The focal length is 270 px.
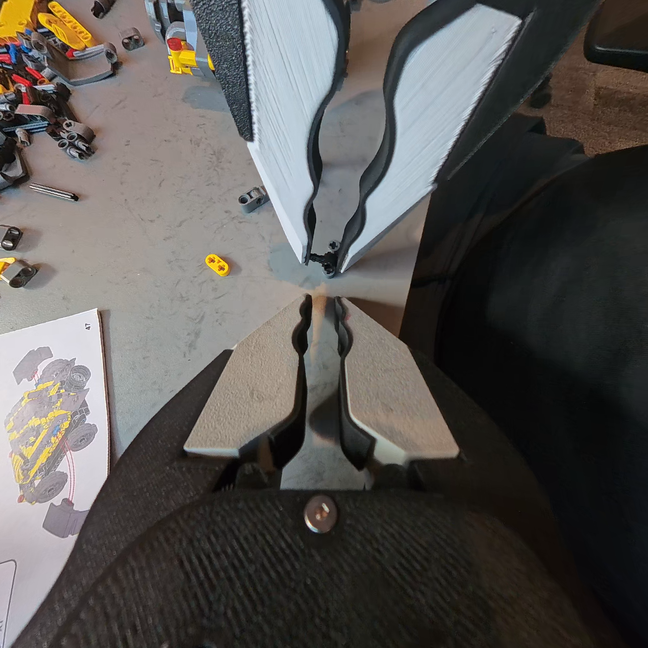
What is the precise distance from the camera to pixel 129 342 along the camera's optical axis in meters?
0.153

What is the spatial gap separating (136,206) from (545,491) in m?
0.290

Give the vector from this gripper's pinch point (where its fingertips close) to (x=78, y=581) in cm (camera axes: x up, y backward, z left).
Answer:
(-5.7, 10.7, 4.0)

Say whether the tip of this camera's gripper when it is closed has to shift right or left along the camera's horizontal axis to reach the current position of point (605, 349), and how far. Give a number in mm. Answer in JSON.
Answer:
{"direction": "right", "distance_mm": 126}

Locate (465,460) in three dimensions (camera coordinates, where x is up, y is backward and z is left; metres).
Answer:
(-0.031, -0.062, -0.032)

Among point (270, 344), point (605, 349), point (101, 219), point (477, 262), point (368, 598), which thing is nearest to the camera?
point (368, 598)

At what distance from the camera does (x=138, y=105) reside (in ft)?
0.636

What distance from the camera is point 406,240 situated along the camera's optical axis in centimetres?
16.3

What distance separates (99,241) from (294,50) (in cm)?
16.5

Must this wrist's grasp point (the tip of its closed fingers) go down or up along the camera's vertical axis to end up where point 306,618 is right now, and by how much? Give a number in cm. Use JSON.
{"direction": "down", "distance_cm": 5.7}

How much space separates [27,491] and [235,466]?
0.149 metres

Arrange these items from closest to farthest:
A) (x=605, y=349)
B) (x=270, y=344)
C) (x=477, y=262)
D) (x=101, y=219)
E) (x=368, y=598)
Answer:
(x=368, y=598), (x=270, y=344), (x=605, y=349), (x=101, y=219), (x=477, y=262)

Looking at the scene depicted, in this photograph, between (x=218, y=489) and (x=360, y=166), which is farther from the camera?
(x=360, y=166)

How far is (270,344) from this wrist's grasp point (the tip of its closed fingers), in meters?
0.062

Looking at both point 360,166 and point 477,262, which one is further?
point 477,262

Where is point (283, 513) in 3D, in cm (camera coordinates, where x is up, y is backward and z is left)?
(-3.5, -5.0, 0.7)

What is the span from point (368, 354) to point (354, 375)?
1.1 cm

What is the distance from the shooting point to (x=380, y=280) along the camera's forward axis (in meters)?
0.158

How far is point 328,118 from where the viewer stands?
187mm

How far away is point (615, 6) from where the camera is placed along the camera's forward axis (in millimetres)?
255

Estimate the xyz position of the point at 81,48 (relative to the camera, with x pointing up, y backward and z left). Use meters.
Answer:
(0.202, -0.199, 0.178)

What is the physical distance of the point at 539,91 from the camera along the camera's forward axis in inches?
37.79

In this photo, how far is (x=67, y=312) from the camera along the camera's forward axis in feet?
0.518

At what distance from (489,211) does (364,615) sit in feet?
0.992

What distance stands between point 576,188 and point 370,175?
15.5cm

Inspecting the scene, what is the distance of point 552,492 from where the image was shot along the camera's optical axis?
0.141m

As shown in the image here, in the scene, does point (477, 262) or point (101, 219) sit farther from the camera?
point (477, 262)
